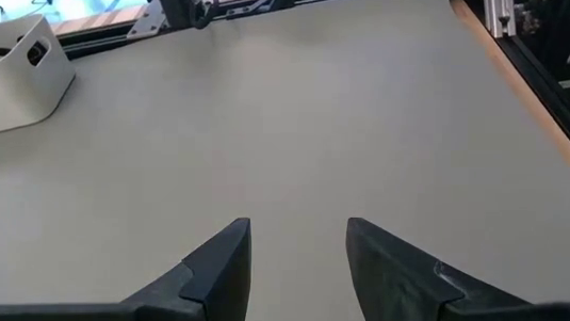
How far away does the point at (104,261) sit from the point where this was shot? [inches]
9.7
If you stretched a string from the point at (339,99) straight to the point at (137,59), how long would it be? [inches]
12.0
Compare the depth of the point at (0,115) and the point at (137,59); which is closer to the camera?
point at (0,115)
